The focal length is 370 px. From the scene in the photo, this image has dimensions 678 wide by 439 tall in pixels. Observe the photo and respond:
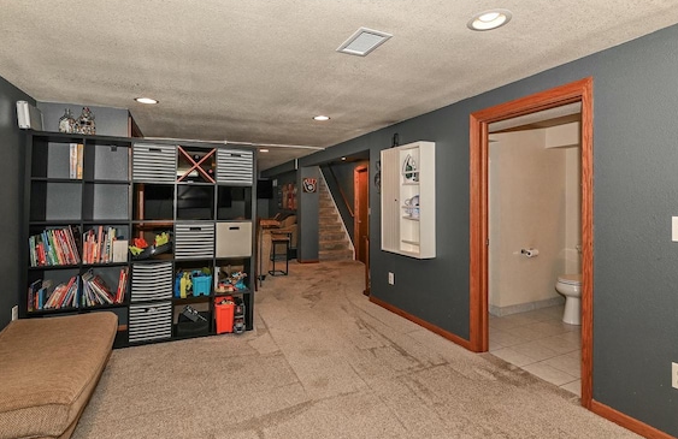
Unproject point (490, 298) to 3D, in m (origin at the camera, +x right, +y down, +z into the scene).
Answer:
(1.82, 0.95, 4.55)

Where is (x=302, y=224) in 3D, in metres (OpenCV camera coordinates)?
(-0.78, 0.10, 7.85)

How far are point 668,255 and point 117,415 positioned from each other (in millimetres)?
3287

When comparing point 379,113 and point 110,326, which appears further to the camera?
point 379,113

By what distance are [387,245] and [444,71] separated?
213 cm

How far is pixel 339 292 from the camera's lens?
213 inches

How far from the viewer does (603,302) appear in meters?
2.33

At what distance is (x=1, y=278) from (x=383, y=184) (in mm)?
3497

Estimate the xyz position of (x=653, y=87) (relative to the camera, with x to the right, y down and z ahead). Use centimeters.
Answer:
(171, -73, 207)

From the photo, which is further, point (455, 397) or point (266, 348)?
point (266, 348)

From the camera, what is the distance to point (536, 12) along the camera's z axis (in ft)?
5.90

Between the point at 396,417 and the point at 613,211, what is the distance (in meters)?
1.79

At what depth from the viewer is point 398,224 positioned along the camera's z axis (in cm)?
405

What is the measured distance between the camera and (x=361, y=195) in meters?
8.32

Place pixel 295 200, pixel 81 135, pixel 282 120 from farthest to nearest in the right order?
pixel 295 200
pixel 282 120
pixel 81 135

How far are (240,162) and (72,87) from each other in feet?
4.92

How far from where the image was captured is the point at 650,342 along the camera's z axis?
6.94ft

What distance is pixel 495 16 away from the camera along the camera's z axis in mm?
1822

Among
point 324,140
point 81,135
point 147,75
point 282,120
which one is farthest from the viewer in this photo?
point 324,140

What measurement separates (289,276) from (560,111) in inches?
192

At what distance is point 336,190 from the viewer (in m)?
9.11

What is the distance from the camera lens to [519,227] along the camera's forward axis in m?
4.56

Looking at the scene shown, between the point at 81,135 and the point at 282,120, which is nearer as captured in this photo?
the point at 81,135
